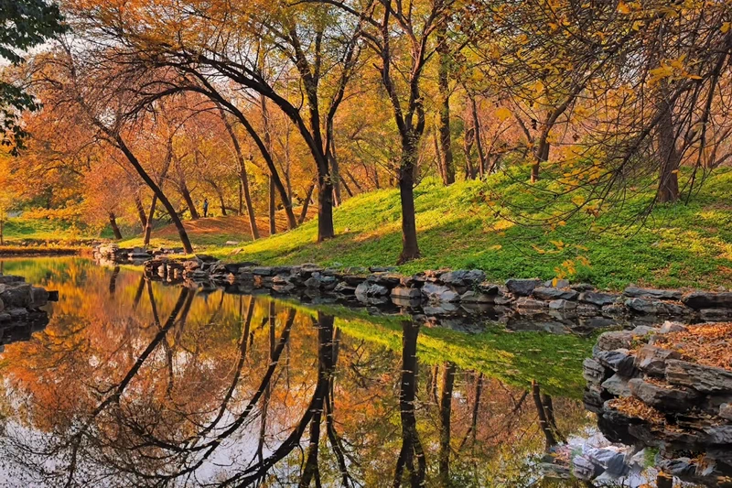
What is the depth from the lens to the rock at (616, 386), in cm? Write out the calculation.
Edge pixels: (601, 386), (628, 386)
Physical span across the line of sight ≈ 28.6 cm
Span in pixels = 628 − 601 = 27 px
Focal length ≈ 610 px
Distance from the camera = focal length × physical span / span in pixels = 610 × 28.6 / 27 = 646.1 cm
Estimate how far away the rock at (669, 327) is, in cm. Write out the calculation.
Edge pixels: (658, 329), (685, 325)
Physical span across the line of sight ≈ 33.9 cm
Span in pixels = √((685 − 658)² + (329 − 325)²) = 27 px
Distance from the camera = focal length × physical span / span in pixels = 610 × 33.9 / 27 = 765.9 cm
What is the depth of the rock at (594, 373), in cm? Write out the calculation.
Edge pixels: (594, 359), (594, 384)
Physical span across the line of sight ≈ 29.1 cm
Span in pixels = 384 − 359 = 25 px
Distance from the camera = focal length × physical span / span in pixels = 610 × 29.1 / 25 = 710.0 cm
